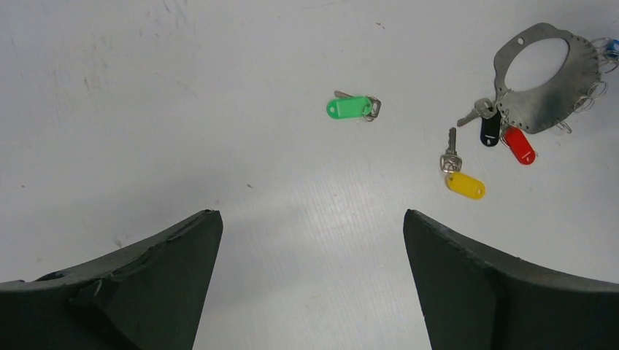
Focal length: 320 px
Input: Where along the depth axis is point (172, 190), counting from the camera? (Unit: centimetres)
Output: about 31.4 centimetres
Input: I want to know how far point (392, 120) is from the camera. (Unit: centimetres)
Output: about 35.5 centimetres
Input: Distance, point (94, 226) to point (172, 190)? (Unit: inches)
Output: about 3.1 inches
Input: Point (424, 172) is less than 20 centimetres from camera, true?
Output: nope
